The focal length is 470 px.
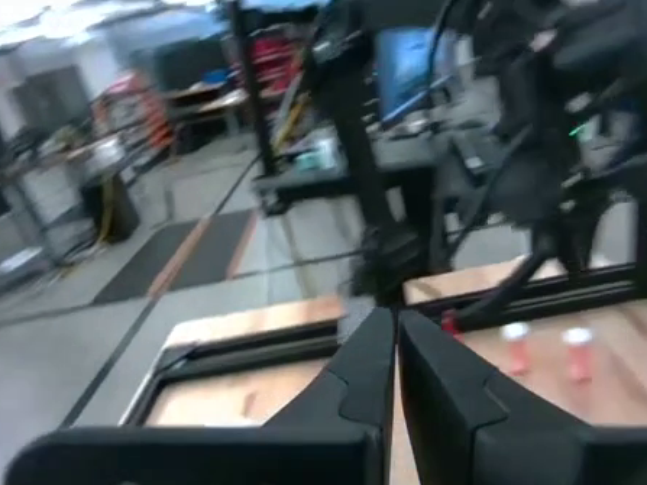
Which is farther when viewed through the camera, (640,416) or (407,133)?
(407,133)

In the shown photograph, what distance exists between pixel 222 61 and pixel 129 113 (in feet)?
3.618

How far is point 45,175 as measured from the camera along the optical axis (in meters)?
4.143

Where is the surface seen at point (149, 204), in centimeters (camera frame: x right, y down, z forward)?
(-174.1, -37.8, 484.2)

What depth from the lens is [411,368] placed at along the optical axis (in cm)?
8.6

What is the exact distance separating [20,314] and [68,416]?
1.511m

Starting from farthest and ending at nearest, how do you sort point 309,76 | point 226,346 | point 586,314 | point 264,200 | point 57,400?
point 57,400 → point 264,200 → point 226,346 → point 586,314 → point 309,76

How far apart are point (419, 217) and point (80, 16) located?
15.578ft

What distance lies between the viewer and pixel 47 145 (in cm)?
413.5

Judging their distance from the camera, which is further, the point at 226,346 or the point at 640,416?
the point at 226,346

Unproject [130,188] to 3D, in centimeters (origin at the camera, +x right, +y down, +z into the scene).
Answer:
(-187.6, -52.4, 471.4)

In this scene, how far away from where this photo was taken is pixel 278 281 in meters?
2.891

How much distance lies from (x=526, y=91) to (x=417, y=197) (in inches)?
26.40

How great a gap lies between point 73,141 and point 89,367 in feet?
8.517

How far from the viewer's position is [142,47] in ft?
15.770

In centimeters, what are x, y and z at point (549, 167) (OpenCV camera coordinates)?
(18.4, -6.1, 37.0)

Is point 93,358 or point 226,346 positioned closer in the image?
point 226,346

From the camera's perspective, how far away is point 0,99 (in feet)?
14.032

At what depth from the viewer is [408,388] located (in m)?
0.089

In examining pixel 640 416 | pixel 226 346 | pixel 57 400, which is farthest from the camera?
pixel 57 400

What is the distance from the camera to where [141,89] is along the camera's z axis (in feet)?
16.153

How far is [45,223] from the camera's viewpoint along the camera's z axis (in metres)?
4.262

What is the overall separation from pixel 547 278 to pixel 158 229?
13.643 ft
